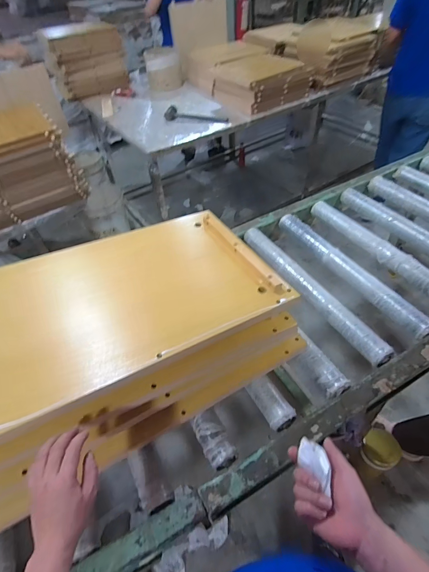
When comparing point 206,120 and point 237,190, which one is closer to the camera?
point 206,120

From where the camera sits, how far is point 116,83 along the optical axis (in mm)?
1935

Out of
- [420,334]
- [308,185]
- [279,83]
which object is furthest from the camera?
[308,185]

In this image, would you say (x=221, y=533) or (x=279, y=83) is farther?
(x=279, y=83)

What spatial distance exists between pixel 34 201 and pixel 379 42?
1.907 m

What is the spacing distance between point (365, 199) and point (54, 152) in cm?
116.7

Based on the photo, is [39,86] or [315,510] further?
[39,86]

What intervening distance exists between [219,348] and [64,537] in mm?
397

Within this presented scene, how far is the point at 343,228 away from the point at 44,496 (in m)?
1.052

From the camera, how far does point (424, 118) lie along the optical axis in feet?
5.665

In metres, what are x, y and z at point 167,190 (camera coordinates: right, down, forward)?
(-0.395, -0.805, 2.657)

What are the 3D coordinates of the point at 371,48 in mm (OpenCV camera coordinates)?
(842, -1270, 1693)

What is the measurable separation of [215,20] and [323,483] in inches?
101.57

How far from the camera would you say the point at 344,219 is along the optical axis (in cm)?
110.5

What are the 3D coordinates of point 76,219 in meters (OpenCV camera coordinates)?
(-1.020, -0.492, 2.340)

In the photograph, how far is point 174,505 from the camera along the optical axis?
59.1 cm

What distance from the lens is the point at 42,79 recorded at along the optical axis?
1.557 metres

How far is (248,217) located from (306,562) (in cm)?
219.7

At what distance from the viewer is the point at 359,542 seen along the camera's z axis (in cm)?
37.4

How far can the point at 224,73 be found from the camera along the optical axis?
1690 millimetres

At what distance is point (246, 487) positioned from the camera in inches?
23.62

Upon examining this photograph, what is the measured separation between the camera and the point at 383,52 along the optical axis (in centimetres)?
174.5

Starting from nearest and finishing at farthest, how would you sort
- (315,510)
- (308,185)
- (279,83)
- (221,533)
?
(315,510)
(221,533)
(279,83)
(308,185)
